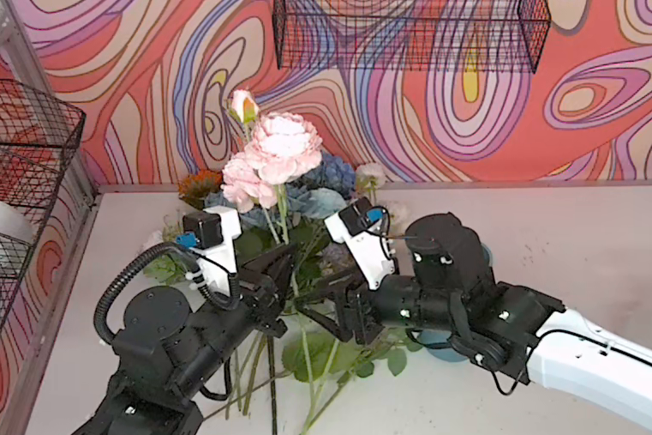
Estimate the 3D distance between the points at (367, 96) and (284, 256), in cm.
54.0
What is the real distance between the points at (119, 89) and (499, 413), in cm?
84.2
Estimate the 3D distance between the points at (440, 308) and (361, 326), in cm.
8.7
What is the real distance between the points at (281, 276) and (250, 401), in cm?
32.8
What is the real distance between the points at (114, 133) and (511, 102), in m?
0.741
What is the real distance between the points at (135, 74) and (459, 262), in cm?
76.6
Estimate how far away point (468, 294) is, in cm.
59.8
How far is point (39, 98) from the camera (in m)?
0.854
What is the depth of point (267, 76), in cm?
110.2
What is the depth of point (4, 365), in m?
0.991
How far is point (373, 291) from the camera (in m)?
0.672
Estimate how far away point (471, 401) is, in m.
0.948
